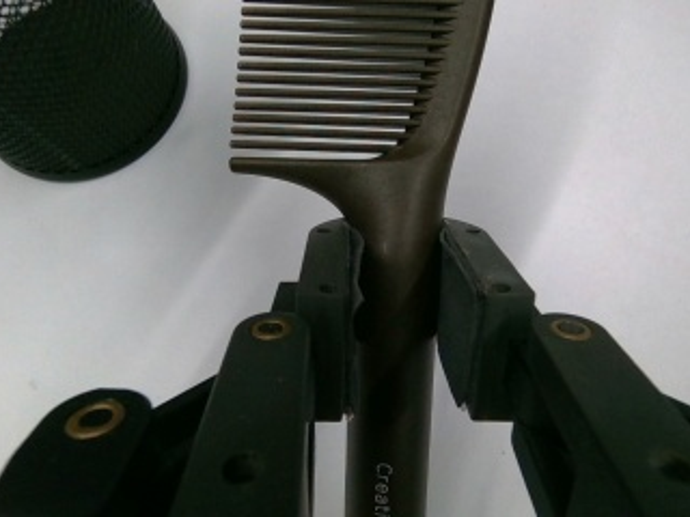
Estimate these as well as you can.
dark comb in frame ... Yes
